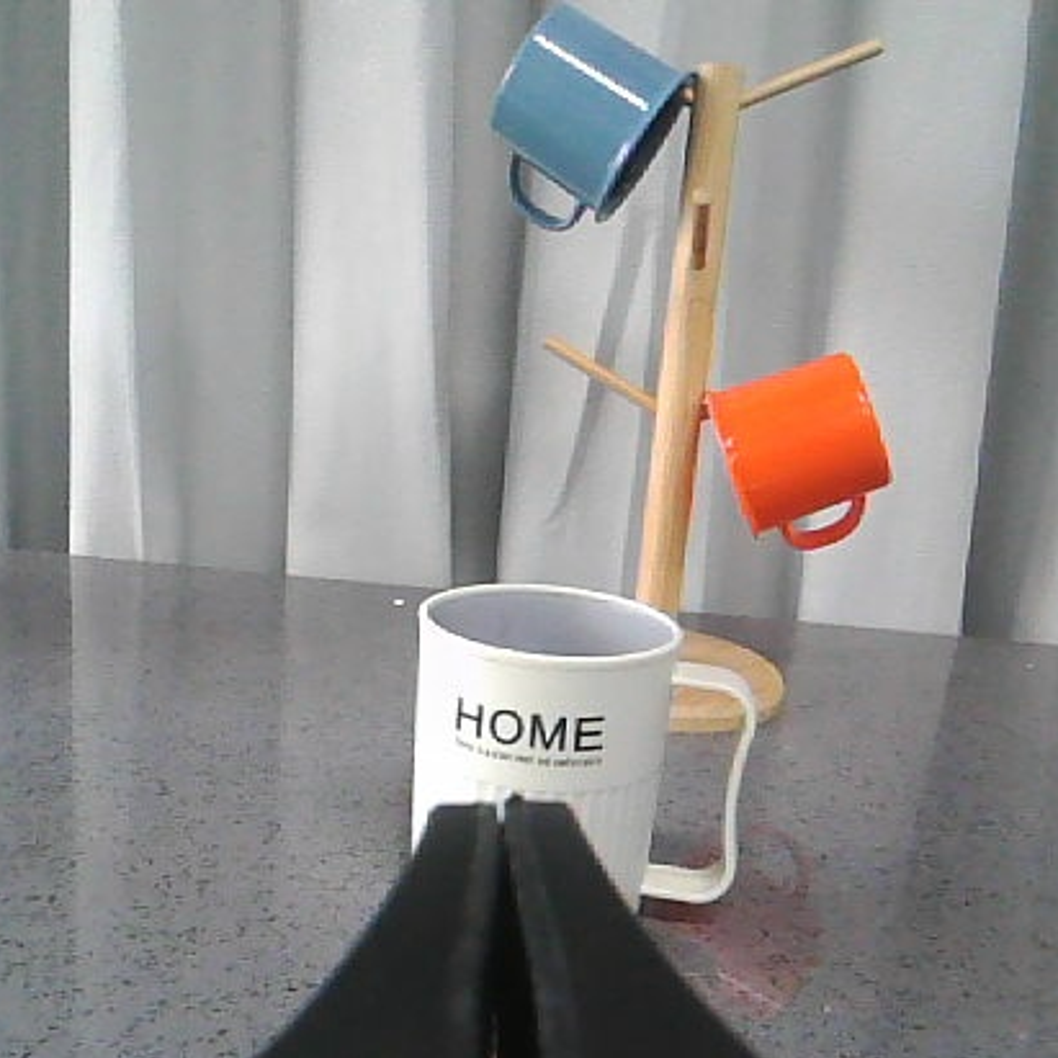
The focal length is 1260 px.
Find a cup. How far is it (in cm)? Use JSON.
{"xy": [588, 104], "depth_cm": 54.3}
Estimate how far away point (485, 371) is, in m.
0.778
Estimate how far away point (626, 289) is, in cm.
71.6
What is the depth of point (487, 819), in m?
0.108
